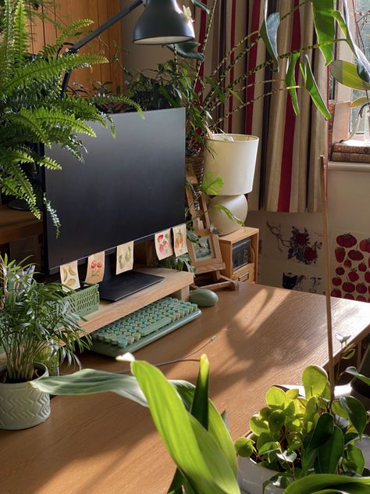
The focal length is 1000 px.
From the camera, the monitor stand at [126, 284] is more distant than the bamboo stake at [327, 272] by 1.26 meters.
Relative to the camera, the sage green keyboard sits at a depth of 2.99 meters.
As for the black computer monitor and the small wooden box, the farther away is the small wooden box.
Straight-line distance, point [167, 21] to the sage green keyboard at [143, 327]: 0.89 meters.
A string stretched from the small wooden box at [240, 254] to the monitor stand at [126, 284] would measure 0.79 meters.
Point [167, 21] is at a depth of 2.84 meters.
